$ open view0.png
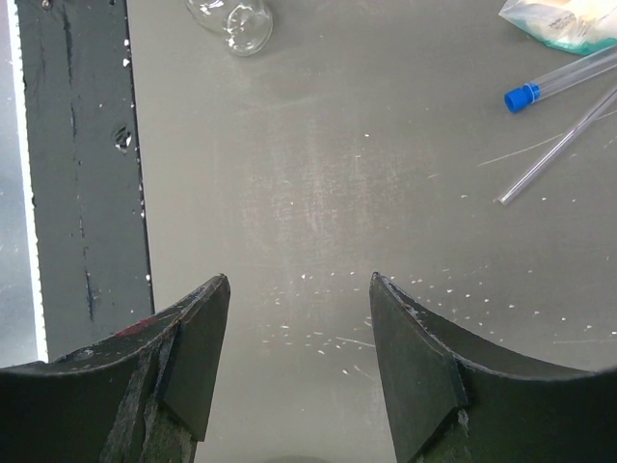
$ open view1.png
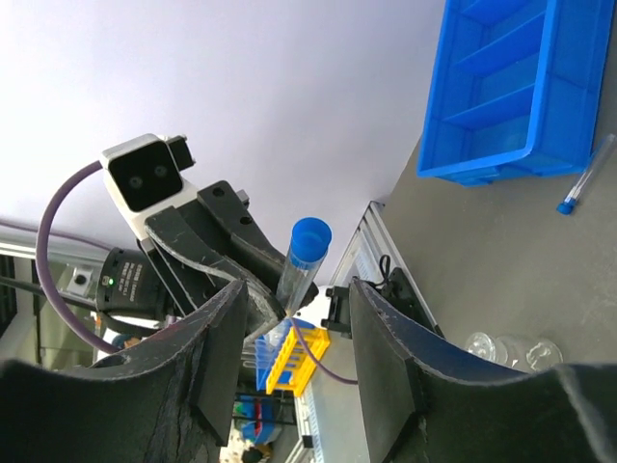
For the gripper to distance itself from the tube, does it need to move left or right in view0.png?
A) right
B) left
B) left
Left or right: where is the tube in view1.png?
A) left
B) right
B) right
